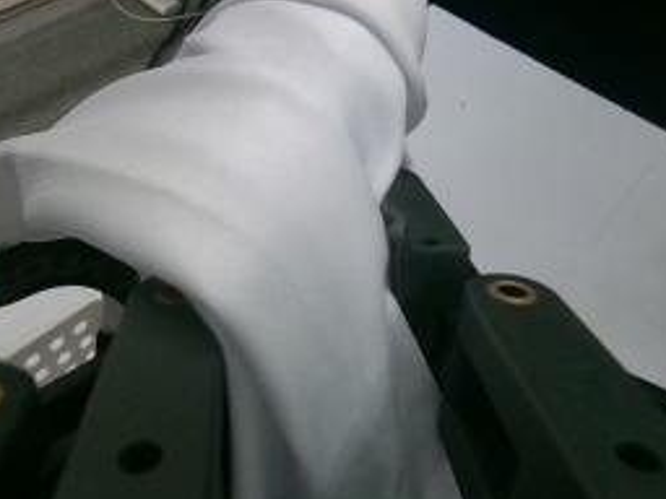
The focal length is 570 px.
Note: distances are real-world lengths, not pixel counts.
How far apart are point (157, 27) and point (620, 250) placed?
1.624m

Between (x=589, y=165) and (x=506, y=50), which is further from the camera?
(x=506, y=50)

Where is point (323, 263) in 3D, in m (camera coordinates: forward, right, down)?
(0.081, -0.002, 0.002)

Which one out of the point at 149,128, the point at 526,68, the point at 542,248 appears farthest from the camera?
the point at 526,68

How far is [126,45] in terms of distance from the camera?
65.31 inches

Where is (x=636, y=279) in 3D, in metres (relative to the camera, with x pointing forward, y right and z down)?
(0.495, 0.250, 0.025)

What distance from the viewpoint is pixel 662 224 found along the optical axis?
1.775ft

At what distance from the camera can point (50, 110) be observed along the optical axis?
4.705ft

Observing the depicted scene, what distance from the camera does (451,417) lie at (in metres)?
0.087

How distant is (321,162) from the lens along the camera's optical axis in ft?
0.292

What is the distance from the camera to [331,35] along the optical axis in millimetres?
109

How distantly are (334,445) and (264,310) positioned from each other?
20mm

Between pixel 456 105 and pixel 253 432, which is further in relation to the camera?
pixel 456 105

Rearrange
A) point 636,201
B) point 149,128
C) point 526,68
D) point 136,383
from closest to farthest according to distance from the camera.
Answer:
point 136,383, point 149,128, point 636,201, point 526,68

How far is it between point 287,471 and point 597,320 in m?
0.440

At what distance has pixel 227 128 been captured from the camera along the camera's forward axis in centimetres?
8.5

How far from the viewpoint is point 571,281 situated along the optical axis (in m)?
0.479

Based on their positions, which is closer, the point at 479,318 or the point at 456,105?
the point at 479,318

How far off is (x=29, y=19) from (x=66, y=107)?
0.447 meters

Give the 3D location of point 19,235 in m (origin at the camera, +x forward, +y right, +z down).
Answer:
(0.088, -0.052, -0.002)

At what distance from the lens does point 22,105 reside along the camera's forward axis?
4.687 feet

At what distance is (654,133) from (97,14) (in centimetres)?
166.6

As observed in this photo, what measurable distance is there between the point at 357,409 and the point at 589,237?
488 millimetres
